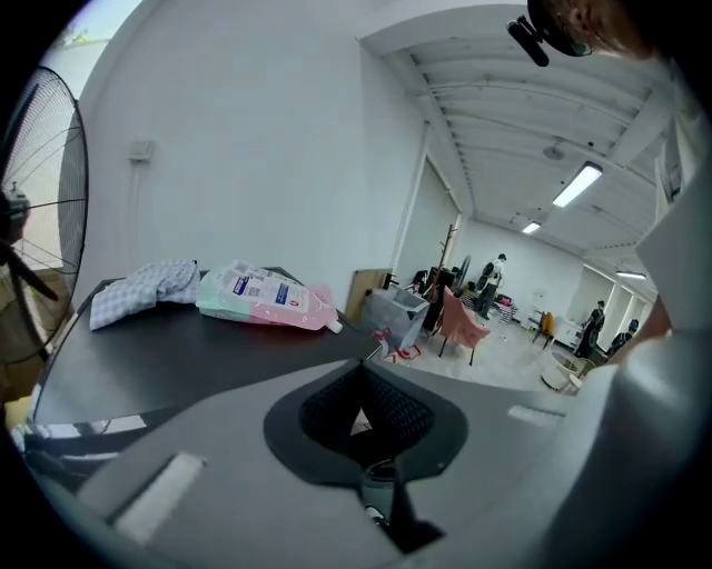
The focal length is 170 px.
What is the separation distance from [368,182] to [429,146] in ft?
4.482

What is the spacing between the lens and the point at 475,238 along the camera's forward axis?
158.05 inches

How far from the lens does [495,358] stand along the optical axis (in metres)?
2.167

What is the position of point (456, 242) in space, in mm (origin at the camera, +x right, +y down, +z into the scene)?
(2817, -1088, 4321)

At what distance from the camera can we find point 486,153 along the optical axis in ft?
5.301

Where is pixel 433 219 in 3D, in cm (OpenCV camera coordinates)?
(135.5, -110.5, 276.5)

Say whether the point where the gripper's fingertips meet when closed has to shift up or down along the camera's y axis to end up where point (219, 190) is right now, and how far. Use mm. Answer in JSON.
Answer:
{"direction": "up", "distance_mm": 418}

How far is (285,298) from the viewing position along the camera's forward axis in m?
0.301

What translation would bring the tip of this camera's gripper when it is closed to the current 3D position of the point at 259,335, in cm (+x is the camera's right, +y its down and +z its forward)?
(-17.1, 3.7, 14.0)

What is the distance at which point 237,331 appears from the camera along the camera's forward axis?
0.238 metres

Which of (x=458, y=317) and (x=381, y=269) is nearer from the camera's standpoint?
(x=381, y=269)

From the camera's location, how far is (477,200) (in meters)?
3.336

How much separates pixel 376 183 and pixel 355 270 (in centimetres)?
69.8

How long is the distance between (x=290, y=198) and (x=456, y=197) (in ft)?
12.266

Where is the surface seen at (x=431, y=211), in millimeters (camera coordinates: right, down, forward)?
(1223, -1157, 2555)

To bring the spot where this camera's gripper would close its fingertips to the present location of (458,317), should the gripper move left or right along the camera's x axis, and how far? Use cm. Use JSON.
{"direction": "right", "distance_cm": 128.4}

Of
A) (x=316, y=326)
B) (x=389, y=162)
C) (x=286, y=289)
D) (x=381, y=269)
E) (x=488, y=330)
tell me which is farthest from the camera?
(x=488, y=330)

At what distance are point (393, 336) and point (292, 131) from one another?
5.074 feet

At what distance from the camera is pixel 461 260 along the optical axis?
13.983ft

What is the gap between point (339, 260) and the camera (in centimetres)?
119.0

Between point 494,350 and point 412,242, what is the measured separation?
7.964 ft

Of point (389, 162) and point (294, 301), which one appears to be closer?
point (294, 301)

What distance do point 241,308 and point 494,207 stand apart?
16.258 feet

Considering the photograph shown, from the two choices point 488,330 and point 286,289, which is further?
point 488,330

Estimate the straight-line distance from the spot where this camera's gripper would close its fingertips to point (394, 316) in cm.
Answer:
132.8

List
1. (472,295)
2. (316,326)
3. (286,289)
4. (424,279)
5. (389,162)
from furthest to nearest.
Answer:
1. (472,295)
2. (424,279)
3. (389,162)
4. (286,289)
5. (316,326)

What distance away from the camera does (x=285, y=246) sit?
84.1cm
